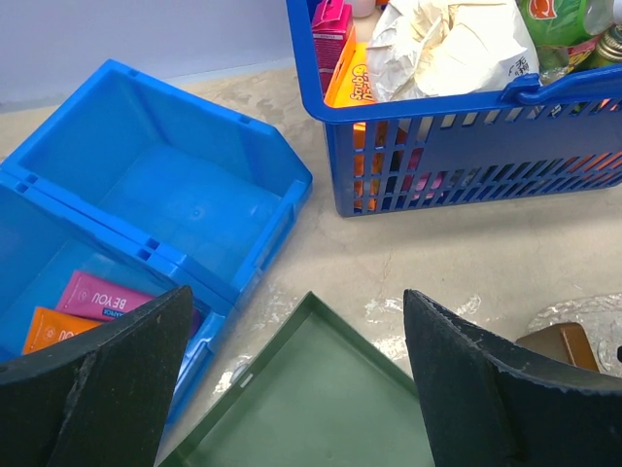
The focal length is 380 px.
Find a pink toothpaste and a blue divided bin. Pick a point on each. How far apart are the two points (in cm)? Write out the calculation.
Pink toothpaste: at (89, 297), depth ≈ 38.0 cm
Blue divided bin: at (199, 182), depth ≈ 45.3 cm
Difference in the image plane ≈ 15.5 cm
Depth difference = 45.3 − 38.0 = 7.3 cm
Total distance = √(difference in the image plane² + depth difference²) = √(15.5² + 7.3²) = 17.1 cm
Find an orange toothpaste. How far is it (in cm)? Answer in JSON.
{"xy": [51, 326], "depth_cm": 36.8}
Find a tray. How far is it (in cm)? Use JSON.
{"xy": [321, 399], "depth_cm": 35.3}
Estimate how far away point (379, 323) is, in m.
0.38
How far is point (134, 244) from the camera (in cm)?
30.0
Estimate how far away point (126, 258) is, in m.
0.34
